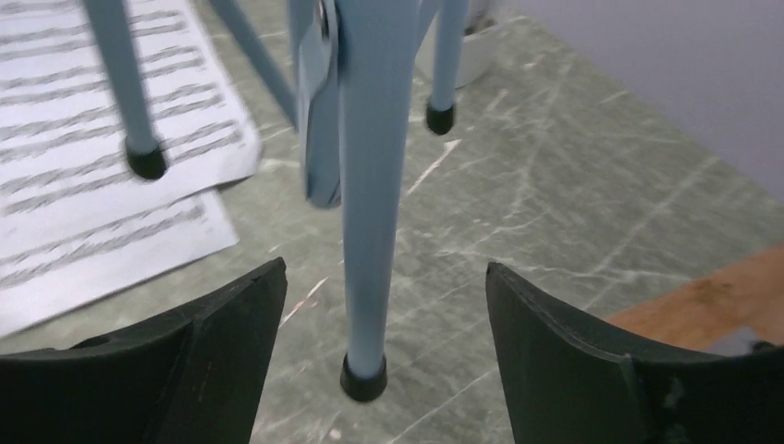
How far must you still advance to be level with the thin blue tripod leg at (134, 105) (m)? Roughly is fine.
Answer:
0.06 m
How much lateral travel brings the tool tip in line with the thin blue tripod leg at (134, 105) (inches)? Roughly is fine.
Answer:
4 in left
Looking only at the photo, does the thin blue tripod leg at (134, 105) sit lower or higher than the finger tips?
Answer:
higher
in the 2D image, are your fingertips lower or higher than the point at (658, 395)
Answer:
higher
